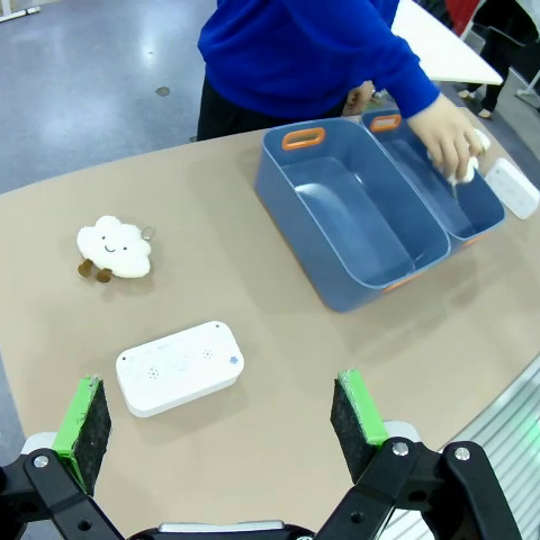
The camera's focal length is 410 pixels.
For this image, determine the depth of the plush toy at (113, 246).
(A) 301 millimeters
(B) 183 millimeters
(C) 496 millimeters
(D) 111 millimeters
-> C
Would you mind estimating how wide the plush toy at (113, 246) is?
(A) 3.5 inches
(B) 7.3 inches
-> A
